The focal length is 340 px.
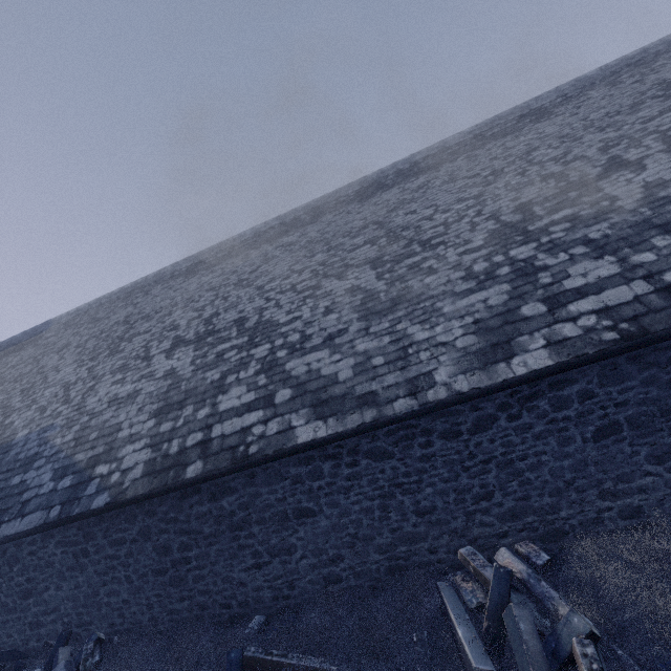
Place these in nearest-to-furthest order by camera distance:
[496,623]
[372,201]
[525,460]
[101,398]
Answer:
[496,623], [525,460], [101,398], [372,201]

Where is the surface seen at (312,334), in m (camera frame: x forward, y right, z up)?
(7.07, -0.47, 0.01)

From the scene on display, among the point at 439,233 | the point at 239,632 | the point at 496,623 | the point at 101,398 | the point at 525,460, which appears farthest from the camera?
the point at 101,398

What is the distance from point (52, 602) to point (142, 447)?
3515 mm

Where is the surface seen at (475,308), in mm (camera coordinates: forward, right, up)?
(5820, 2428, 464)

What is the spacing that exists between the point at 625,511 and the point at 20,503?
1099 centimetres

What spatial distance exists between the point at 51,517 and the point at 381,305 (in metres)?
7.55

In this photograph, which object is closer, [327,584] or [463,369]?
[463,369]

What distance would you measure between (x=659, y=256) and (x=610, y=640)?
16.8 ft

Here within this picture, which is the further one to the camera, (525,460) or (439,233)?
(439,233)

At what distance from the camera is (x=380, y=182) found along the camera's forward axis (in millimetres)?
11070

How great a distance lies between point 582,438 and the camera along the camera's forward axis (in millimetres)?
4789

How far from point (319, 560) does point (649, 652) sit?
13.5ft

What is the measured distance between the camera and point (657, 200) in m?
5.81

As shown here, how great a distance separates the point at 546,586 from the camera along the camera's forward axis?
4.15 meters

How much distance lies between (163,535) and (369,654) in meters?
4.08

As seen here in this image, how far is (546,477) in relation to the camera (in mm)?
4902

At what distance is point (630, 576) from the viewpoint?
4.06 meters

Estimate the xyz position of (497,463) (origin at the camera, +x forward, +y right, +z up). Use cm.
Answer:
(502, 242, -192)

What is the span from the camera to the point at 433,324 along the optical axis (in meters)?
5.96

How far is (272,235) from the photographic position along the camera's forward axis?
1173 cm

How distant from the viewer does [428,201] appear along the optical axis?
29.8 feet

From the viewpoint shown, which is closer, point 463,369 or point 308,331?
point 463,369
